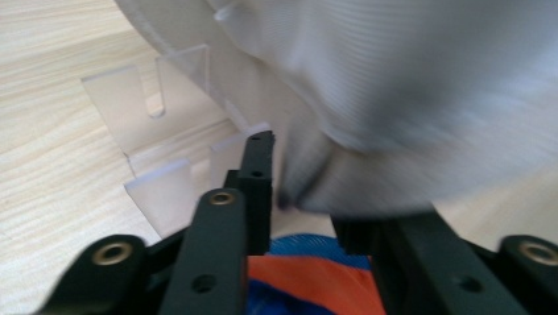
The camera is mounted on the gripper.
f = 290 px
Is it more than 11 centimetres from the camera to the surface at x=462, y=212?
Yes
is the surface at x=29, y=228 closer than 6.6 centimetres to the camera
No
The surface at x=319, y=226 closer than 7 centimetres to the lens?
No
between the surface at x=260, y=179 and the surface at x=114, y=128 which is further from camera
The surface at x=114, y=128
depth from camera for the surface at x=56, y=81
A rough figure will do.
About 21 centimetres
